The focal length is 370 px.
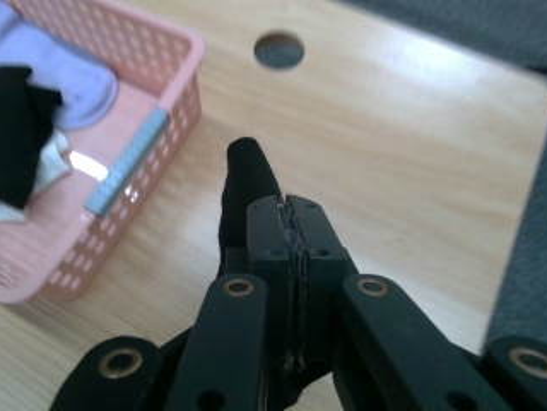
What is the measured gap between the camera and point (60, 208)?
29.5 centimetres

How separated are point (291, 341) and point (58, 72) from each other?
359 millimetres

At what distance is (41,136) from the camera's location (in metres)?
0.299

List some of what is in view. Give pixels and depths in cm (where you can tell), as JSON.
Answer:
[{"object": "black sock", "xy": [245, 189]}, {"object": "pink basket", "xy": [125, 172], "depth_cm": 22.2}]

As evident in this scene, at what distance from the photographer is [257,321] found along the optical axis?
6.1cm

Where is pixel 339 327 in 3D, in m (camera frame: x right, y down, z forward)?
(0.014, 0.025, 0.078)

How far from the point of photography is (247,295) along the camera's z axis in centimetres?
6.8

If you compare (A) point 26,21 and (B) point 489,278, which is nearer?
(B) point 489,278

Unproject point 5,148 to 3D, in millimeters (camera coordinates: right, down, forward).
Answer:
(-217, -46, 285)

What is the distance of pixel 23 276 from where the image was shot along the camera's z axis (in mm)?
273

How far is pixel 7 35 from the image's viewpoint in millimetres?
336

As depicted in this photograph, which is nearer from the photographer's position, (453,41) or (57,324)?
(57,324)

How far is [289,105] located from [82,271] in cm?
22.1

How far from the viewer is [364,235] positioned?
0.990 ft

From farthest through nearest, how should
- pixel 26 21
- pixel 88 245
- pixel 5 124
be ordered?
pixel 26 21
pixel 5 124
pixel 88 245

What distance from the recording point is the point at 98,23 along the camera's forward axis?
0.958 ft

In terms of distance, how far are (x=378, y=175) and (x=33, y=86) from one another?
305 mm

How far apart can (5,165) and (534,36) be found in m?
1.441
